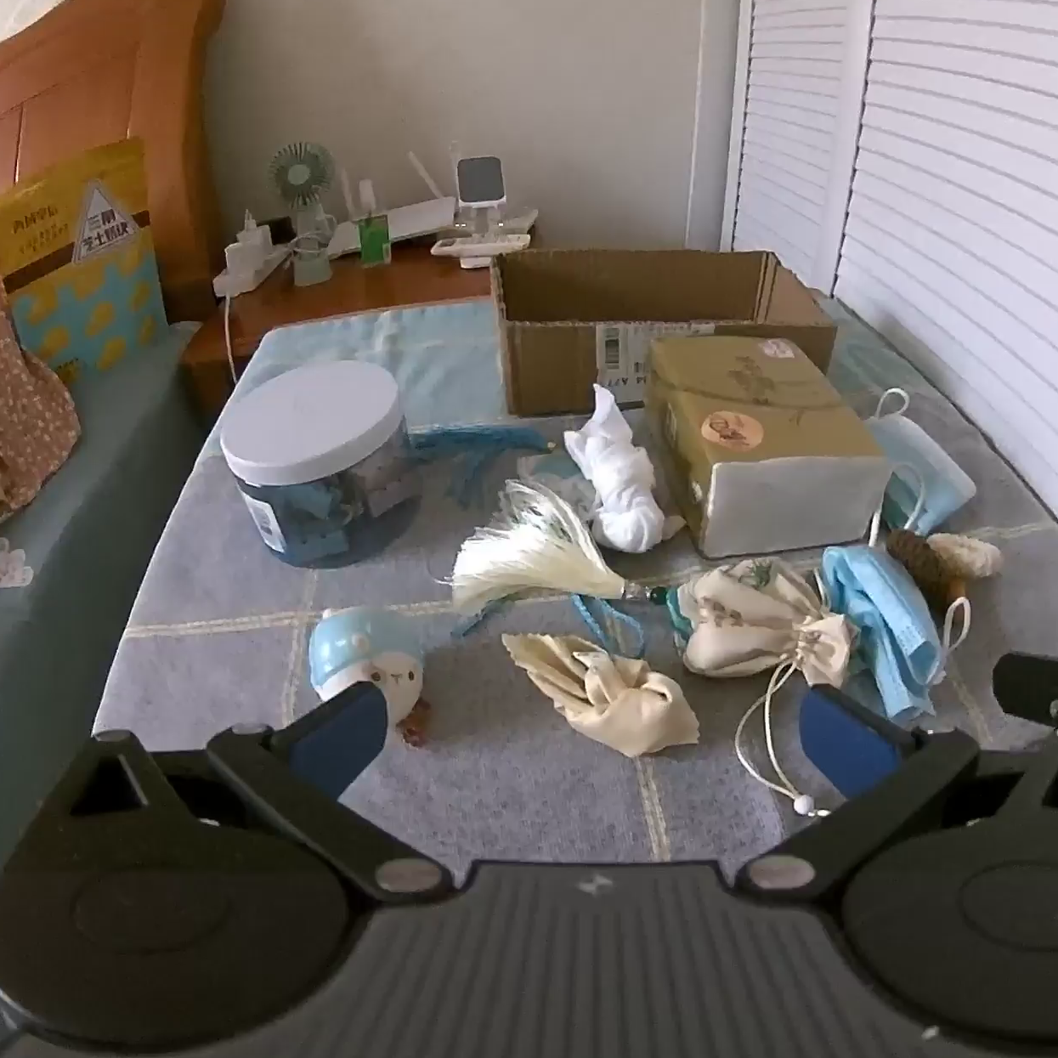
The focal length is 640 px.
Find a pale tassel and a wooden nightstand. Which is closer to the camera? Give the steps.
Pale tassel: pixel (538, 545), depth ≈ 30.0 cm
Wooden nightstand: pixel (415, 280), depth ≈ 76.2 cm
Comparison: 30.0 < 76.2
Answer: pale tassel
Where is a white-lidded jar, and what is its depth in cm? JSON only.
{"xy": [315, 444], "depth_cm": 27.3}
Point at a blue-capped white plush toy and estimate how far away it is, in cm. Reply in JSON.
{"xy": [358, 644], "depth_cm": 22.1}
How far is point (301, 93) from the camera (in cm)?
75.6
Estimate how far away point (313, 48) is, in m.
0.710
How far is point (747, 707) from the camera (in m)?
0.253
